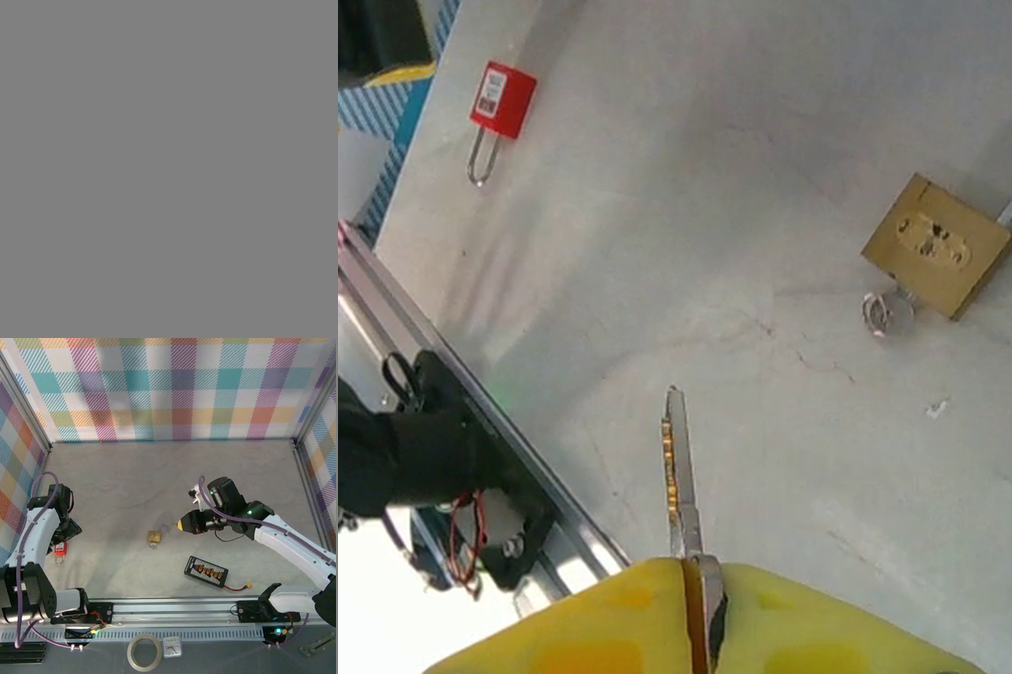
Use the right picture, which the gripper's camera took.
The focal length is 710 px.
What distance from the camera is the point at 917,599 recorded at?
0.903 ft

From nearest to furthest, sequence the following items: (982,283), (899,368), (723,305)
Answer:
(982,283)
(899,368)
(723,305)

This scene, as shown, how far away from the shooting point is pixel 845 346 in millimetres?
309

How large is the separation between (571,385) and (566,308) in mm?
49

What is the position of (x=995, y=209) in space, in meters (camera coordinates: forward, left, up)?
(0.272, -0.125, 0.050)

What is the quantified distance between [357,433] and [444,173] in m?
0.25

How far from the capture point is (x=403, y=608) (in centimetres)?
53.8

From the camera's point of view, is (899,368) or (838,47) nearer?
(899,368)

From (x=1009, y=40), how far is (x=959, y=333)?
0.12 metres

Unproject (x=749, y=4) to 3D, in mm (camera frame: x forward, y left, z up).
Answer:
(369, -39, 175)

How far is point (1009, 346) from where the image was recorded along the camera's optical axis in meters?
0.26

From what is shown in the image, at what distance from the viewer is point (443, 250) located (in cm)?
55.8

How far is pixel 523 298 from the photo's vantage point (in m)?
0.48

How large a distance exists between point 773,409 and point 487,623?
264 millimetres

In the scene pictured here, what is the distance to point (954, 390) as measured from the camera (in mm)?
274

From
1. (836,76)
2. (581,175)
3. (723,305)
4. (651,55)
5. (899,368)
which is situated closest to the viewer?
(899,368)

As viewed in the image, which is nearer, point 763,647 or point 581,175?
point 763,647

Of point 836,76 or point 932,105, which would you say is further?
point 836,76

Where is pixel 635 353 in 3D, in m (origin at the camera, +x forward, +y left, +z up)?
(0.398, 0.022, -0.009)

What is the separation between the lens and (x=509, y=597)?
0.45 metres

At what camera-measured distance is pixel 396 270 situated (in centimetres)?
60.7

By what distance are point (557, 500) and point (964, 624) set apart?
24.6cm

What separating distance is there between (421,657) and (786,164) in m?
0.43
